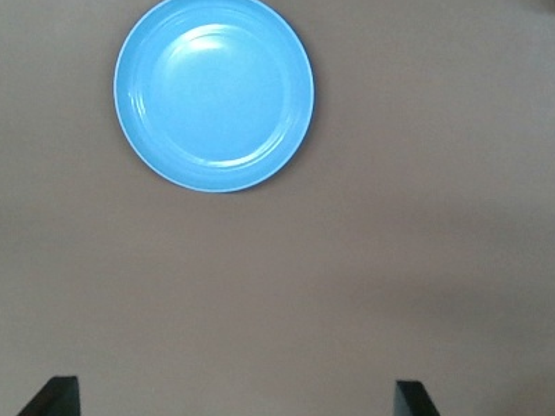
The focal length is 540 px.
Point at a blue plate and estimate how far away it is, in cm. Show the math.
Position in the image: (213, 82)
Endpoints: (141, 18), (285, 162)
Size in the image = sqrt((285 - 141)^2 + (162 - 18)^2) = 204 px
Real size ≈ 19.9 cm
Depth = focal length * real size / size in the image = 540 * 19.9 / 204 = 52.7 cm
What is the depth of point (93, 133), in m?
0.565
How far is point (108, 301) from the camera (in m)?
0.608
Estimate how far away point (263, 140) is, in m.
0.552
